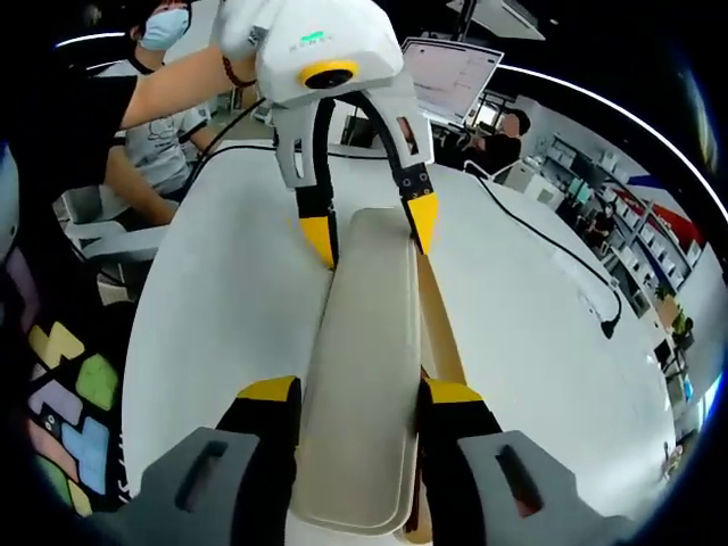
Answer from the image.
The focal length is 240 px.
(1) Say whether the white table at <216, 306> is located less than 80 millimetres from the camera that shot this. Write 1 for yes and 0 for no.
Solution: 0
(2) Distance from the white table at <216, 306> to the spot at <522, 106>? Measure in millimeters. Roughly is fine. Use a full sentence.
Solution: The spot at <522, 106> and the white table at <216, 306> are 5971 millimetres apart.
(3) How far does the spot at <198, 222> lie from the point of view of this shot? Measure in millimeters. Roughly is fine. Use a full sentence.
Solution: Measured from the camera, the spot at <198, 222> is 192 millimetres away.
